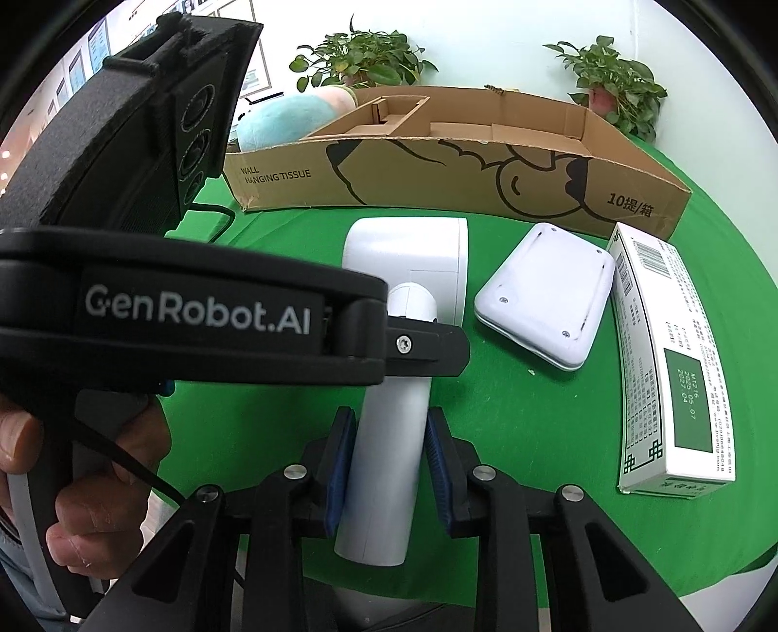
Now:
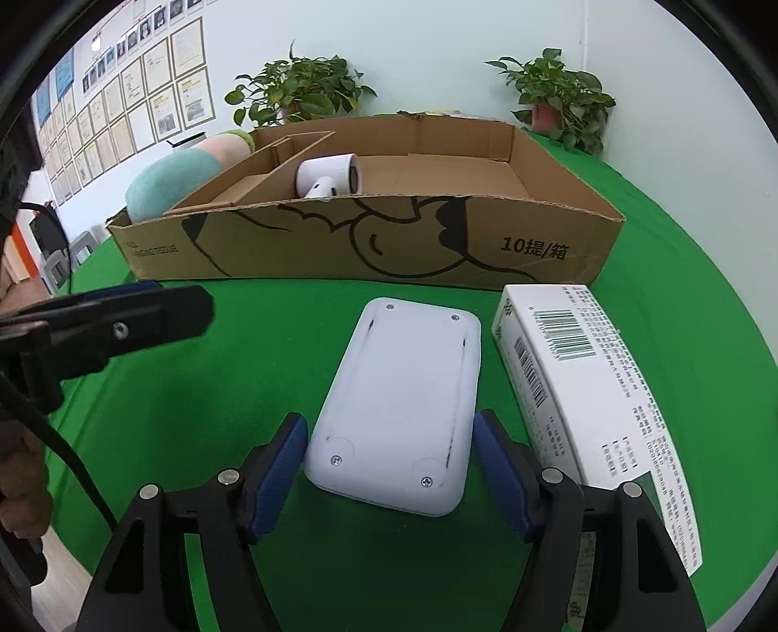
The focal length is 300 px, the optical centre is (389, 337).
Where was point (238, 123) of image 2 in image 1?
[302, 90]
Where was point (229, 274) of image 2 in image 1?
[364, 202]
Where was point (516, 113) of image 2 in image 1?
[572, 96]
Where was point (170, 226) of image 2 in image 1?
[310, 150]
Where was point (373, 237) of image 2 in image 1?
[515, 179]
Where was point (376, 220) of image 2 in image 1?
[521, 165]
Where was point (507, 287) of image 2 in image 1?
[619, 227]
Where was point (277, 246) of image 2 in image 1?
[427, 177]
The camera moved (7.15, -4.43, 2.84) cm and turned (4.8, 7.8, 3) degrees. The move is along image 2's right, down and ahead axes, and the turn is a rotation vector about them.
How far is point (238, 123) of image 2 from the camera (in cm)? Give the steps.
Same point in image 1: (302, 90)
Lens distortion: too large to triangulate
Depth ≈ 77.3 cm
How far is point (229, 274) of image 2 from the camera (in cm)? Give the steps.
Same point in image 1: (364, 202)
Lens distortion: too large to triangulate
Depth ≈ 21.8 cm
